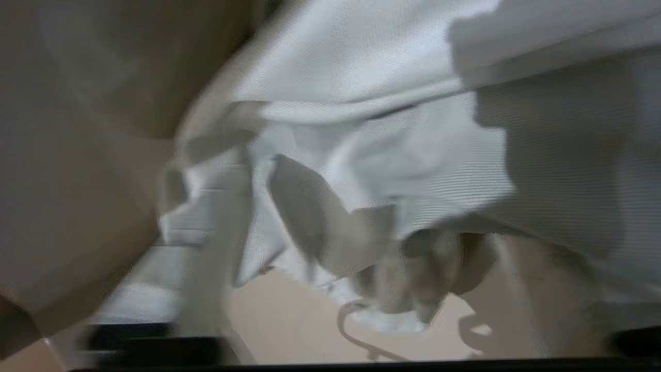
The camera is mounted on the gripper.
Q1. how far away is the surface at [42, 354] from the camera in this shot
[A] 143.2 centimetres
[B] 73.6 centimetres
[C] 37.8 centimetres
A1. [C] 37.8 centimetres

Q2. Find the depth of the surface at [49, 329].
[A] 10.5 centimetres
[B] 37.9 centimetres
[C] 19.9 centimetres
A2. [B] 37.9 centimetres

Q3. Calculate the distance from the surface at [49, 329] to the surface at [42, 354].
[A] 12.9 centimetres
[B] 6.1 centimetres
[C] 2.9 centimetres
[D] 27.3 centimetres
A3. [C] 2.9 centimetres

